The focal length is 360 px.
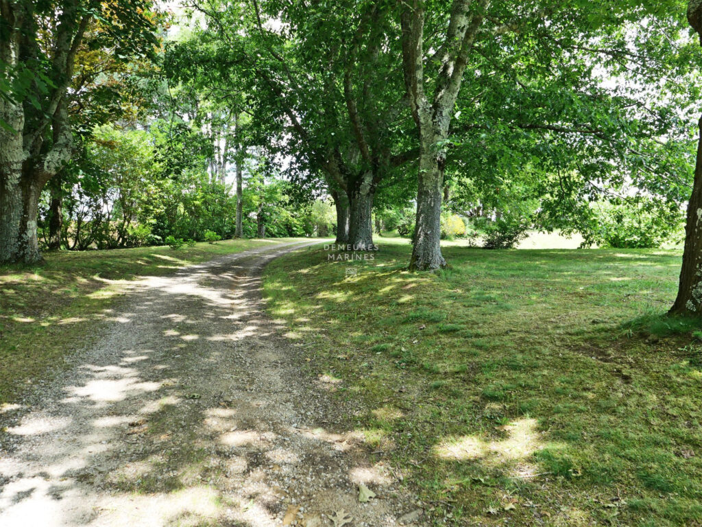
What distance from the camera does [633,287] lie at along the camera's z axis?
7.53 metres

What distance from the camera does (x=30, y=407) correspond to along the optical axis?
3947 millimetres

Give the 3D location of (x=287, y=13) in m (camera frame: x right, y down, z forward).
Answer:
(-1.85, -7.28, 10.55)

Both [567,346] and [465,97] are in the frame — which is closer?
[567,346]

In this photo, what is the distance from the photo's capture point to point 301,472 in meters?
3.16

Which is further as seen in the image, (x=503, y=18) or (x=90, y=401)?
(x=503, y=18)

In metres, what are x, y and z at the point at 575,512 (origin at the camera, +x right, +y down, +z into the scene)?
(1.58, 1.75, 2.55)

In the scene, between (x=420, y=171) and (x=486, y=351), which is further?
(x=420, y=171)

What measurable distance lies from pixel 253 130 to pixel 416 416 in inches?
606

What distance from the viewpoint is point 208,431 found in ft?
11.9

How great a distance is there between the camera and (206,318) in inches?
303

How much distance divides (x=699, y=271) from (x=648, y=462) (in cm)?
254

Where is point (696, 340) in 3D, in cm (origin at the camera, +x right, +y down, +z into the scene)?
(375, 83, 393)

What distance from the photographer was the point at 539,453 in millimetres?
3133

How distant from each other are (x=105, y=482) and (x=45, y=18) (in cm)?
1557

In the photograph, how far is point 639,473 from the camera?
2.71m

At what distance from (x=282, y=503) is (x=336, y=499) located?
1.37 feet

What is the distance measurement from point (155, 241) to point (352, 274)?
16.3 meters

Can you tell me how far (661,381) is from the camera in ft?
11.7

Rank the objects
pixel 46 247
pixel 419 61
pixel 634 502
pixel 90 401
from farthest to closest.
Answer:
1. pixel 46 247
2. pixel 419 61
3. pixel 90 401
4. pixel 634 502

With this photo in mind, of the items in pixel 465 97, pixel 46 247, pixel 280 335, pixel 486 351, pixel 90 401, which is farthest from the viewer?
pixel 46 247

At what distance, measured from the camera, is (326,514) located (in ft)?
8.92

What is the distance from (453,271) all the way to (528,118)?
4434 mm
